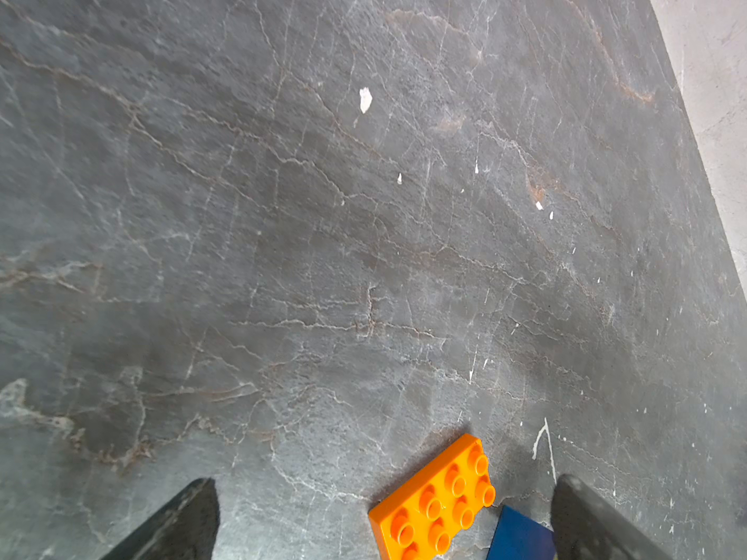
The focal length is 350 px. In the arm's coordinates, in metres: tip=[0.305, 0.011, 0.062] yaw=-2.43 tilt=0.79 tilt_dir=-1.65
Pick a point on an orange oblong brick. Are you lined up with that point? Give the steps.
Orange oblong brick: pixel (432, 507)
Going straight down, the gripper lands at: (309, 449)
Gap right in the image ≈ 0.053 m
Gap up in the image ≈ -0.032 m
Image right, in the arm's axes = (cos(yaw), sin(yaw)) = (cos(-2.43), sin(-2.43)) = (-0.757, -0.653)
Image up, in the arm's axes = (-sin(yaw), cos(yaw)) = (0.653, -0.757)
Move = gap right × image right + gap up × image up = 0.053 × (-0.757, -0.653) + (-0.032) × (0.653, -0.757) = (-0.061, -0.010) m
Goal = tip + move = (0.305, 0.011) + (-0.061, -0.010) = (0.244, 0.001) m
Length of the move = √((-0.061)² + (-0.010)²) = 0.062 m
Lined up (within 0.02 m)? 0.062 ≥ 0.02, so no
